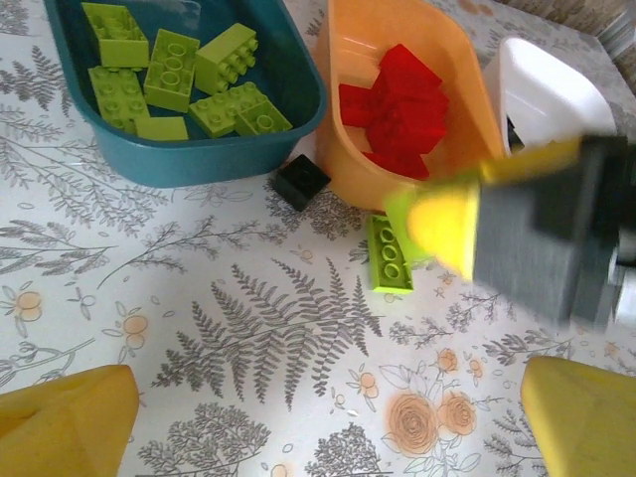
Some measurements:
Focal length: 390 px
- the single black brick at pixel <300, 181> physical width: 3.2 centimeters
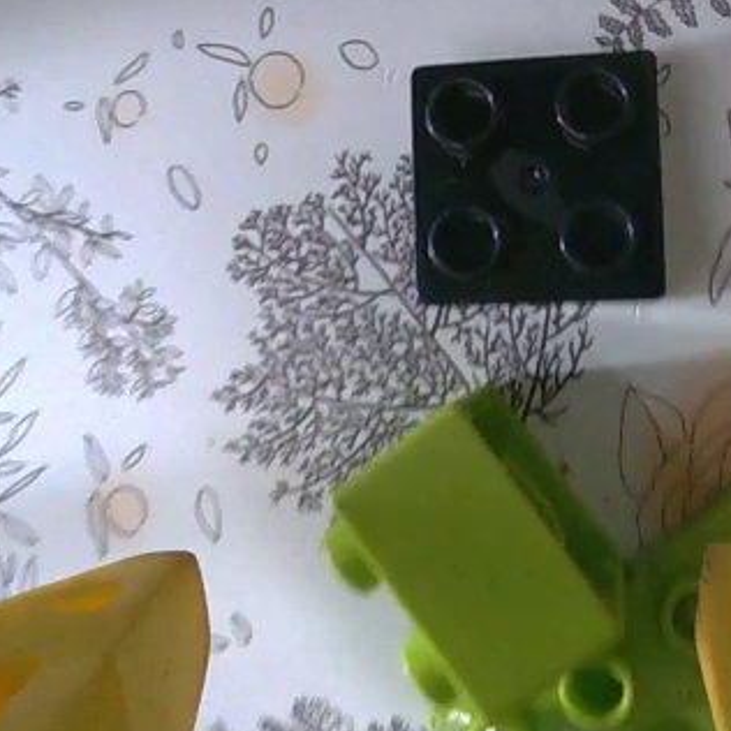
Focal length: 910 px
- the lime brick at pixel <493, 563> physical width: 3.0 centimeters
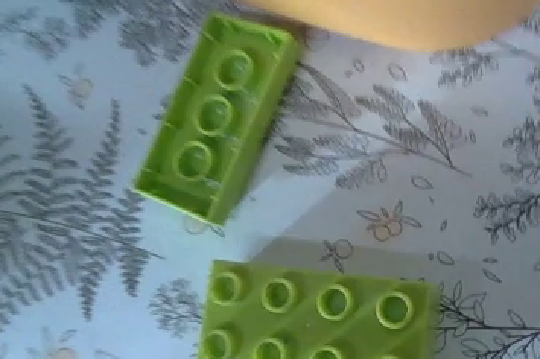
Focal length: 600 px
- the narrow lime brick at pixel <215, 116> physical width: 3.3 centimeters
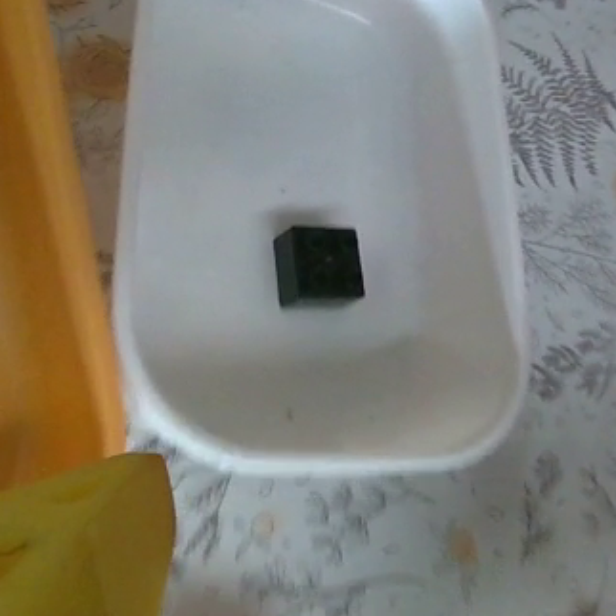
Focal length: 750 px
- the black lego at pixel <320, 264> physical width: 3.7 centimeters
